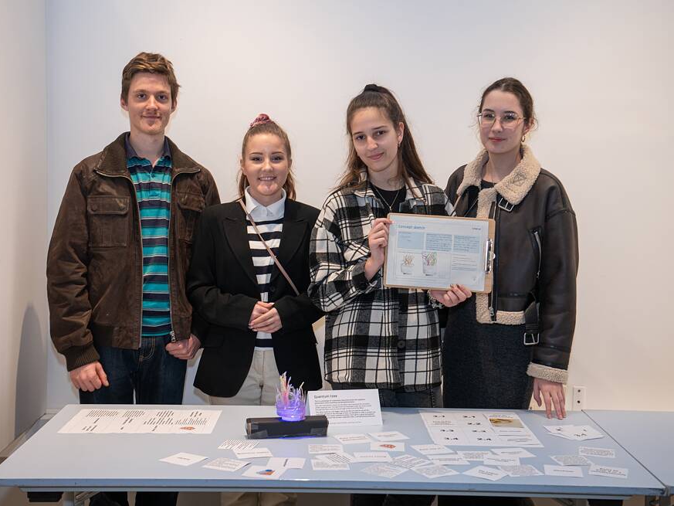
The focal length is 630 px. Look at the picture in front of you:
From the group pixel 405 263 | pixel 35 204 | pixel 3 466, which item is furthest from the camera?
pixel 35 204

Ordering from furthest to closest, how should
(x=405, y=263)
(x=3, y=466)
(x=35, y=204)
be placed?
(x=35, y=204)
(x=405, y=263)
(x=3, y=466)

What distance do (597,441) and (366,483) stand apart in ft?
2.89

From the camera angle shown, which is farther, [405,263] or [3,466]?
[405,263]

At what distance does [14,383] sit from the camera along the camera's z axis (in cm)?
312

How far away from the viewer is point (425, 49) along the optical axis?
3672 millimetres

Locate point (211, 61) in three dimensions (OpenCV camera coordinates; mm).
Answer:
(-728, -1108, 3617)

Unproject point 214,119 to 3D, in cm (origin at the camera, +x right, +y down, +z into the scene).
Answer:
(-72, -78, 366)

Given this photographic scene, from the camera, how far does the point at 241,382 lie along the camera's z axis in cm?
255

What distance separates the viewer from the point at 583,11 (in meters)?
3.63

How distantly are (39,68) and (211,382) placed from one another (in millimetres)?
2112

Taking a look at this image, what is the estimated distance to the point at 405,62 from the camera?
145 inches

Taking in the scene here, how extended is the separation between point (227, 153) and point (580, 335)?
7.79ft

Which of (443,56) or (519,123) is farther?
(443,56)

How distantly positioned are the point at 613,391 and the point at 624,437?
5.63 feet

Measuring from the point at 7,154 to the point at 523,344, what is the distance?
2558 millimetres

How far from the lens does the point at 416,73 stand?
368 cm

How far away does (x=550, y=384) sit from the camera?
2324mm

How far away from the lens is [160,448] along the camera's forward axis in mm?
2008

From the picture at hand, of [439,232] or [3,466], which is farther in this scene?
[439,232]

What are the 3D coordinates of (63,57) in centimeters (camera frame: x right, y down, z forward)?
(-156, -111, 356)

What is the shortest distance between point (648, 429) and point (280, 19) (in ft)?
9.20

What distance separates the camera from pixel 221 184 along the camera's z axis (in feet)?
12.2
